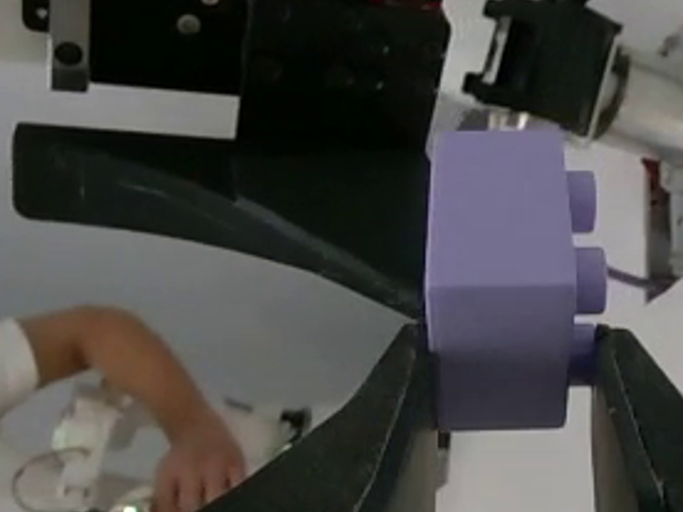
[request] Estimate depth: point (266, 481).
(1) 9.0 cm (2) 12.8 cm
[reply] (1) 9.0 cm
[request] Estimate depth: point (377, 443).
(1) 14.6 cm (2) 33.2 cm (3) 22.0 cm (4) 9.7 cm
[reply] (4) 9.7 cm
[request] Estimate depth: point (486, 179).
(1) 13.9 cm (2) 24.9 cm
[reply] (1) 13.9 cm
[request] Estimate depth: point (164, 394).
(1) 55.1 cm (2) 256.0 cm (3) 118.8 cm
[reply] (3) 118.8 cm
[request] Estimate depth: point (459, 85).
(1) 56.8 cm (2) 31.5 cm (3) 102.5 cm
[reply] (1) 56.8 cm
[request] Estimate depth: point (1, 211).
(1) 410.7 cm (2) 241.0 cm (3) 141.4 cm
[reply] (3) 141.4 cm
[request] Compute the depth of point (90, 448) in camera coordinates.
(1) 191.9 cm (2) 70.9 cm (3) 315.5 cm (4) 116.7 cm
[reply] (4) 116.7 cm
